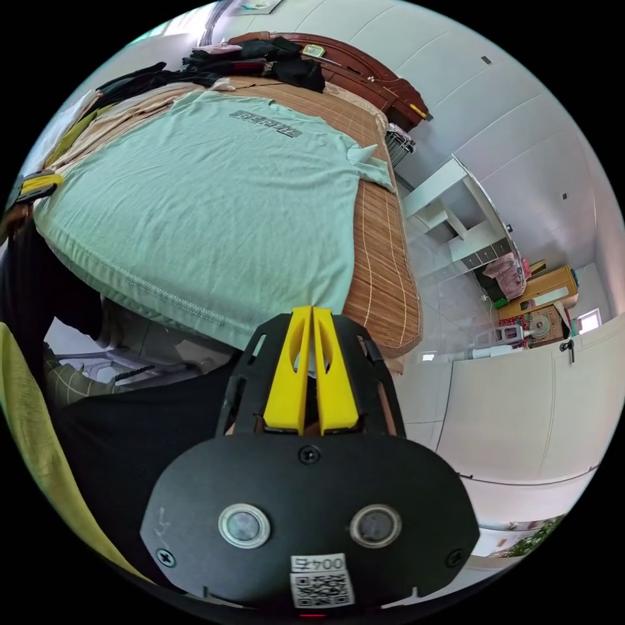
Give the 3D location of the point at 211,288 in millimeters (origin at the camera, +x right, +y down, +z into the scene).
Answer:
(-97, -28, 158)

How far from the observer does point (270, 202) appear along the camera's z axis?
228 millimetres

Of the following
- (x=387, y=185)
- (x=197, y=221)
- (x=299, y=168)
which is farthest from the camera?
(x=387, y=185)

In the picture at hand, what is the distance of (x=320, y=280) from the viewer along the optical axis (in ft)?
0.663

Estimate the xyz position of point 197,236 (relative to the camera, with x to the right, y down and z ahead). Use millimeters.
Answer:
(-121, -85, 160)

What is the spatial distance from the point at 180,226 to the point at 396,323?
0.300m

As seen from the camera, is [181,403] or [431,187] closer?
[181,403]

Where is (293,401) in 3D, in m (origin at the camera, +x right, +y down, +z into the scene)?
(-0.007, 0.032, 0.065)

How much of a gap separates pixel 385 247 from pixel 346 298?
0.599 feet

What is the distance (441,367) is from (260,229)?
1.750m

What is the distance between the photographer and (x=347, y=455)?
4.4 cm

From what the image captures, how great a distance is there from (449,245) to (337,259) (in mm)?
2852

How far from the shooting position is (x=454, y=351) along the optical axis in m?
1.517

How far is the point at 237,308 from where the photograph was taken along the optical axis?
168 mm

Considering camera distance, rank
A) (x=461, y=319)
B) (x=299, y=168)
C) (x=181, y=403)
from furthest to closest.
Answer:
1. (x=461, y=319)
2. (x=299, y=168)
3. (x=181, y=403)

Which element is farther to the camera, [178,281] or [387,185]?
[387,185]

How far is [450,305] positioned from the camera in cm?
166.6

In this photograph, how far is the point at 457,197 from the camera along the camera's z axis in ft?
5.323

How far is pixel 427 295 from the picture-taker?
1.479 meters

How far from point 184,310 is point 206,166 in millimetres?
249

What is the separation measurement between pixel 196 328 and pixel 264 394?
0.464 feet

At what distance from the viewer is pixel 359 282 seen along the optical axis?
23.3 centimetres

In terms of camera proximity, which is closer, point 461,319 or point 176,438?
point 176,438
